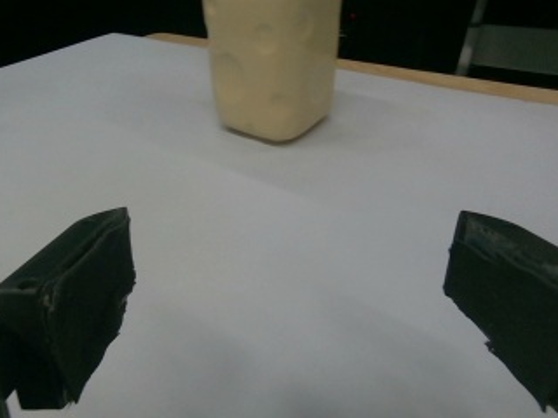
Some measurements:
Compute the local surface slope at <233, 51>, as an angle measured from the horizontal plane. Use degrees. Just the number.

90

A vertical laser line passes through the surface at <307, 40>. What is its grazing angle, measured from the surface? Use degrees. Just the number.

1

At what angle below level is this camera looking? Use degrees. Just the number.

39

